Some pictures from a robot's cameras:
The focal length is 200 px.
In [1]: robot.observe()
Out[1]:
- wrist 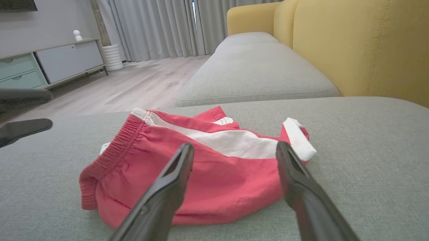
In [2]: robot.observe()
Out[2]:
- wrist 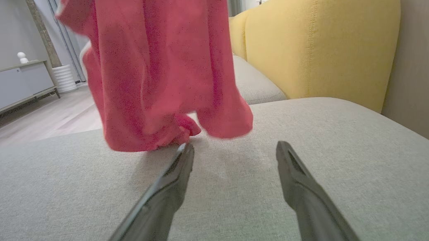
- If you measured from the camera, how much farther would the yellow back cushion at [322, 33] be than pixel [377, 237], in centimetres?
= 39.7
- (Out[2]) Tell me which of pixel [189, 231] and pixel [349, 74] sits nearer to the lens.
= pixel [189, 231]
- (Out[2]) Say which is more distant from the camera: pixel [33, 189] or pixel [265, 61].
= pixel [265, 61]
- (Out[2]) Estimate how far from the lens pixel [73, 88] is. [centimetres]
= 316.5
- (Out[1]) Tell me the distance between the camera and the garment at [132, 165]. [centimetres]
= 20.9
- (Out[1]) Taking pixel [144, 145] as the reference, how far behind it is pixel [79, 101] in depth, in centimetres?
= 185.3
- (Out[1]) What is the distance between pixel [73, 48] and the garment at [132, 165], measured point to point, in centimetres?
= 288.8
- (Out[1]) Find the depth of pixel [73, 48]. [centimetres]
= 248.9
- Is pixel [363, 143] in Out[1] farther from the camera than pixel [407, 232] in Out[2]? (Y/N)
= Y
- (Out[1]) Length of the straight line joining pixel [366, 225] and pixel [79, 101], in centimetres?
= 239.1
